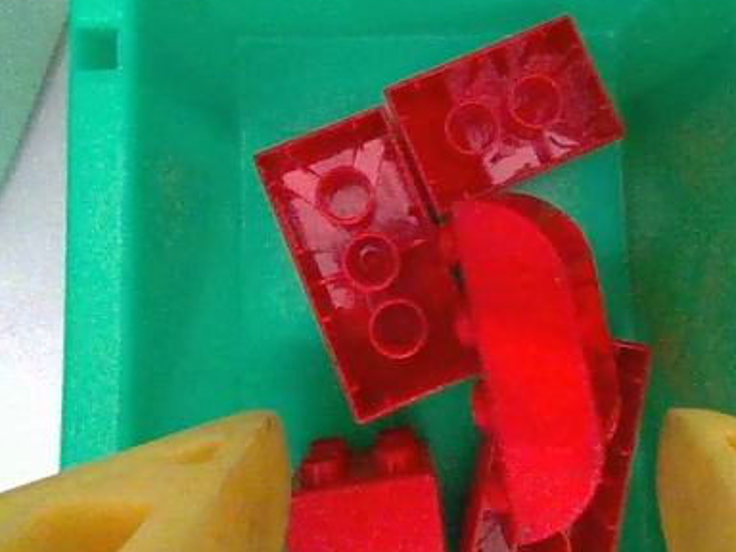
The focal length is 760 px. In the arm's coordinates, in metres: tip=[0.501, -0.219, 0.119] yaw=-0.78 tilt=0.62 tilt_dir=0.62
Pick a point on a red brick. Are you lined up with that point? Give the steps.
Red brick: at (367, 537)
Going straight down, the gripper lands at: (434, 382)
Gap right in the picture ≈ -0.014 m
Gap up in the picture ≈ -0.030 m
Picture right, in the arm's axes = (cos(yaw), sin(yaw)) = (cos(-0.78), sin(-0.78)) = (0.711, -0.703)
Picture up, in the arm's axes = (-sin(yaw), cos(yaw)) = (0.703, 0.711)
Move = gap right × picture right + gap up × picture up = -0.014 × (0.711, -0.703) + (-0.030) × (0.703, 0.711) = (-0.031, -0.011) m
Goal = tip + move = (0.501, -0.219) + (-0.031, -0.011) = (0.470, -0.230) m
Distance to move = √((-0.031)² + (-0.011)²) = 0.033 m
Lined up (within 0.02 m)? 0.033 ≥ 0.02, so no
